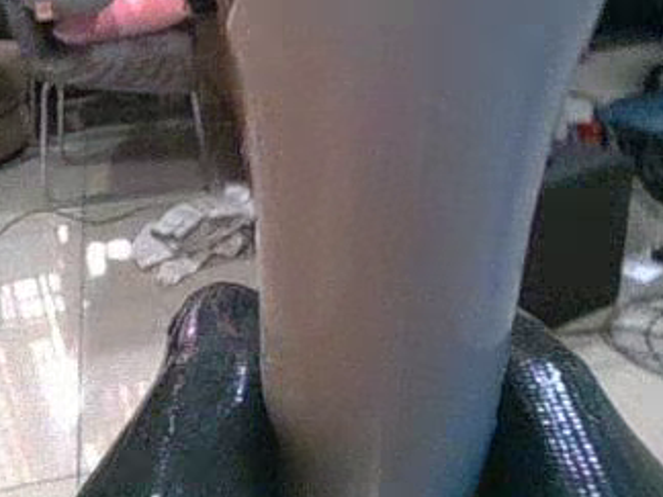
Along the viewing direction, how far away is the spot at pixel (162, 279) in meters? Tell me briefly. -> Close to 1.673m.
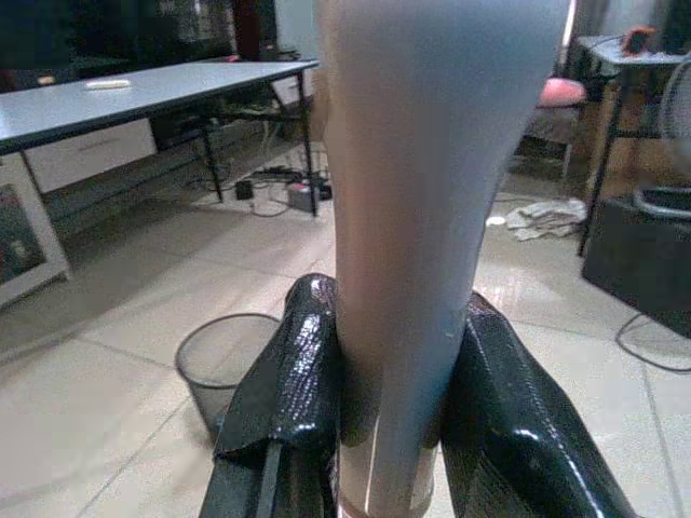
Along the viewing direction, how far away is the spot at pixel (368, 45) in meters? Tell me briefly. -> Close to 0.062m.
